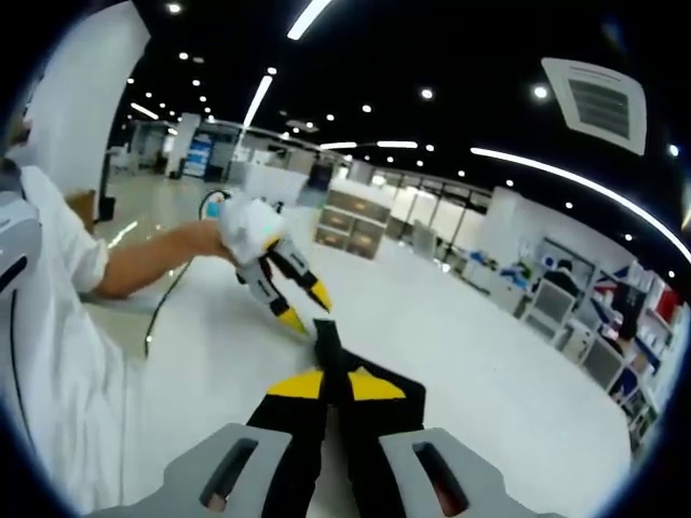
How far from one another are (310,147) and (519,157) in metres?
5.281

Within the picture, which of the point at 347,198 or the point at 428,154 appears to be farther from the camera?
the point at 428,154

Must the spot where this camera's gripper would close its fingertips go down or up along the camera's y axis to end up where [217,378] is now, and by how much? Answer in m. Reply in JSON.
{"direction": "down", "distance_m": 0.067}

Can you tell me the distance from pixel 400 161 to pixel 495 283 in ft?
14.469

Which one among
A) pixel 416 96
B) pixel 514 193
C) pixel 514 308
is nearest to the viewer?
pixel 514 308

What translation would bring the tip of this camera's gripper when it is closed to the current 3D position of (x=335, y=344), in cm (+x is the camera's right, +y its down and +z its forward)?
(-1.7, 4.0, 14.3)

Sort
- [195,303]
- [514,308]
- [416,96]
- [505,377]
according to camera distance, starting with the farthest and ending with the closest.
1. [416,96]
2. [514,308]
3. [505,377]
4. [195,303]

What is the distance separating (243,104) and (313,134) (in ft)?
7.823

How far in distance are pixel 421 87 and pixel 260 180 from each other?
2833mm

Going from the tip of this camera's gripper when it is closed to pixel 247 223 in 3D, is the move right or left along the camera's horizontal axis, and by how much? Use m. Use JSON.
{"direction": "left", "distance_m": 0.113}

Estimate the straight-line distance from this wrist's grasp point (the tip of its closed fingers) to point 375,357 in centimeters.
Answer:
23.0

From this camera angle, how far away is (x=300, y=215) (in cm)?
126.4

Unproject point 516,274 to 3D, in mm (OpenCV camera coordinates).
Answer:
(2208, 91, 2243)

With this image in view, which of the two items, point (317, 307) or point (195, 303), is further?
point (317, 307)

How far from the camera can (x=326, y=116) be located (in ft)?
15.153

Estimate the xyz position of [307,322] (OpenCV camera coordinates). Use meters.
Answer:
(-0.055, 0.091, 0.372)

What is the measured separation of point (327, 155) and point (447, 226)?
376.5 cm

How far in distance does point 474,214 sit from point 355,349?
5.739m

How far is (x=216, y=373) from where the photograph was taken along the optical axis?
0.688 feet

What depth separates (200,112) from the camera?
4.686 m

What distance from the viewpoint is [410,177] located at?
593.9cm

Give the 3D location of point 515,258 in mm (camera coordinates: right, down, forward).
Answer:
(3812, -194, 3910)

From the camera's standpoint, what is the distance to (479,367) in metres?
0.376

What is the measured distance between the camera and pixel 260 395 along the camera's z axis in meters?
0.209

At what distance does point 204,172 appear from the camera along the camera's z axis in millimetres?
5627

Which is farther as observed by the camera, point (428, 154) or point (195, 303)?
point (428, 154)

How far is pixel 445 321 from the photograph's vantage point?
548 mm
